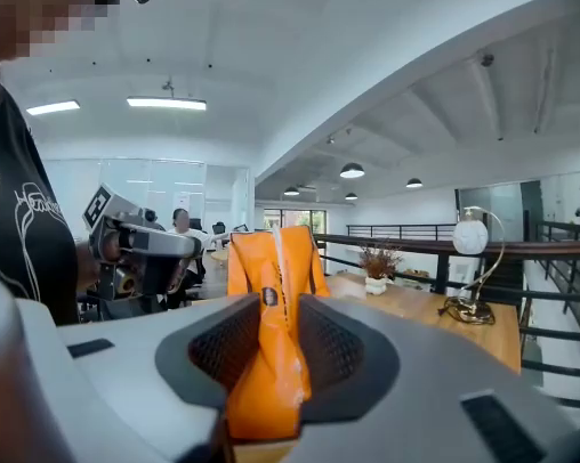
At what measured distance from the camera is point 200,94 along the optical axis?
2.871 meters

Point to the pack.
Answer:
(274, 283)

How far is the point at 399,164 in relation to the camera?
6.714 metres

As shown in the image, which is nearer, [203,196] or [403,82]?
[403,82]

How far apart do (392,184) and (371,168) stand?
1301mm

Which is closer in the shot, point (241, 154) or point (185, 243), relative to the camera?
point (185, 243)

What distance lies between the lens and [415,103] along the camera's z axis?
309.0 centimetres

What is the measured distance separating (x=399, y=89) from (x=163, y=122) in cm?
480.6

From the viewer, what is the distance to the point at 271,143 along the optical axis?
11.519 feet

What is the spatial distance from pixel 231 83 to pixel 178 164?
223.3 centimetres

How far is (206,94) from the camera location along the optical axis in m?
2.913

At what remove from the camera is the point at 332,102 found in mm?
1713

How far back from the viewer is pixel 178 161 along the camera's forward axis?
11.170 feet

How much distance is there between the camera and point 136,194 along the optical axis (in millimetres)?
2992

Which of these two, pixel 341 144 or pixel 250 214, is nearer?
pixel 250 214

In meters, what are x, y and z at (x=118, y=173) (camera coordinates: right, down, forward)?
(-3.938, -1.212, 2.738)

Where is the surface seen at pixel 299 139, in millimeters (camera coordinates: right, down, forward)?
(163, -1390, 2395)

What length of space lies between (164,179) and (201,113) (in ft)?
6.191
